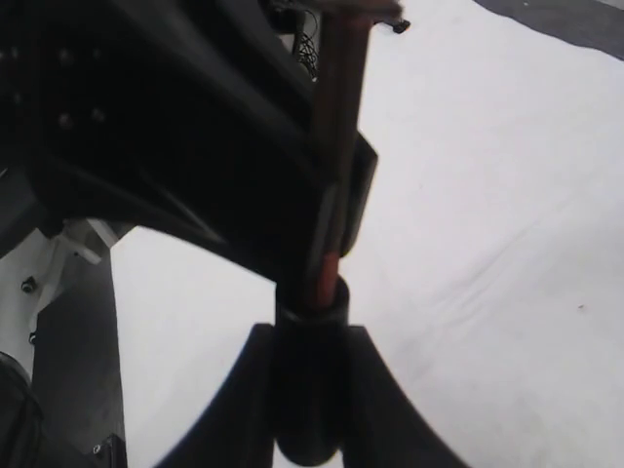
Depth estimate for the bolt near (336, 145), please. 7.9 centimetres
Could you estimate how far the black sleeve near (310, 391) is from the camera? 10.0 centimetres
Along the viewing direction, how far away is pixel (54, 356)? 49.7 centimetres
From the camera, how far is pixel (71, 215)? 11.0 centimetres
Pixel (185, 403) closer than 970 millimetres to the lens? yes
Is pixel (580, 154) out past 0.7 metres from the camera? no
